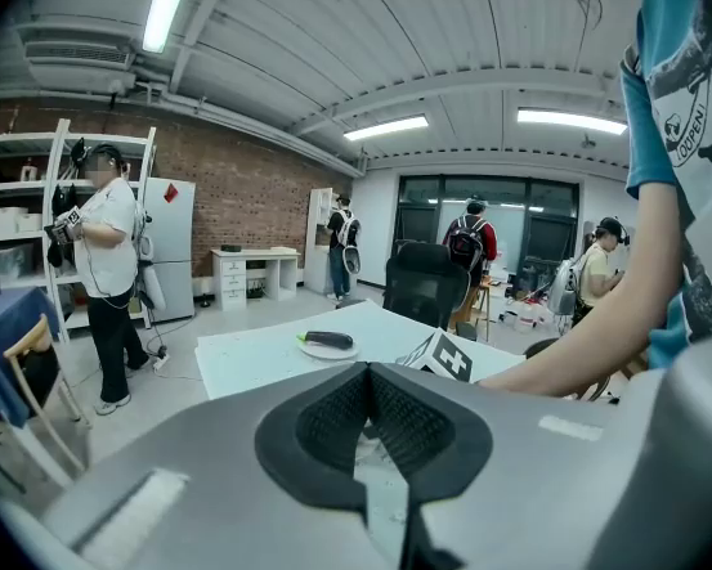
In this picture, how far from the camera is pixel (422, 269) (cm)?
roughly 115.7cm
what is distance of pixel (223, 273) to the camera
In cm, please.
roughly 210.5cm
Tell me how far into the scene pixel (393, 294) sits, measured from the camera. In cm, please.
roughly 126.8cm
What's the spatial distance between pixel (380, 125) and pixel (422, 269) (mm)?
roughly 1974mm
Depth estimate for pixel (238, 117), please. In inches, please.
roughly 68.1in
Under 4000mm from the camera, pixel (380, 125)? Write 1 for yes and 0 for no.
1
